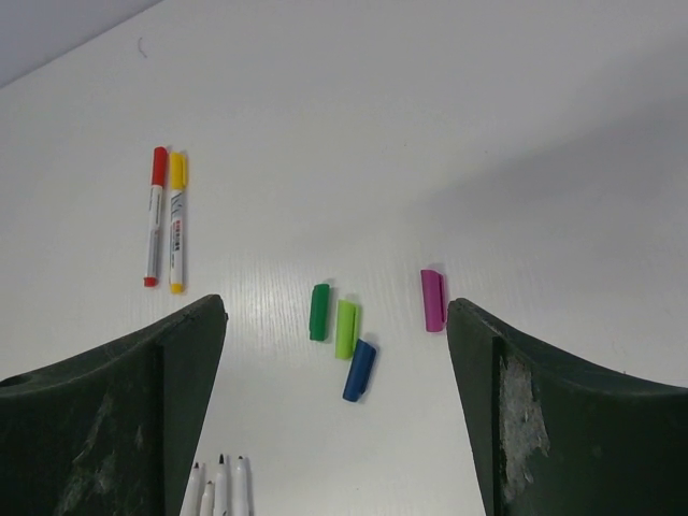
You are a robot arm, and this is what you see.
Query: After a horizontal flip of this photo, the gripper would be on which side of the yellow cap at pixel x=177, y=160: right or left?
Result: left
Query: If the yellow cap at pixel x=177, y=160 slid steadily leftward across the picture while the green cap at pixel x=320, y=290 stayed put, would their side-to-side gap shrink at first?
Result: no
